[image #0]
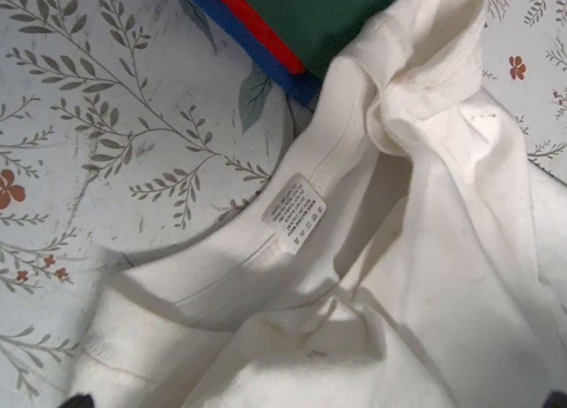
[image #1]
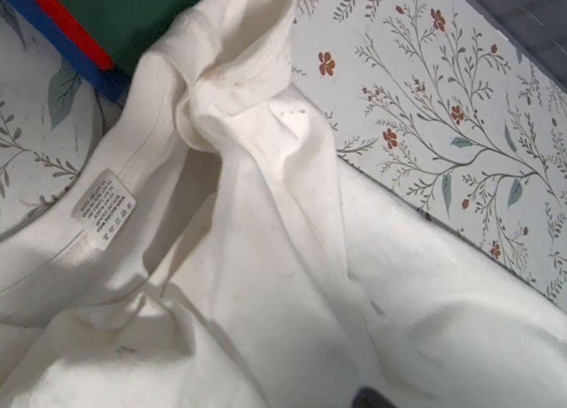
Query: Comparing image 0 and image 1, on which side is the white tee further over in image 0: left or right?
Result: right
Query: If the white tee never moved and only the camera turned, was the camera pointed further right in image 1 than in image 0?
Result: yes
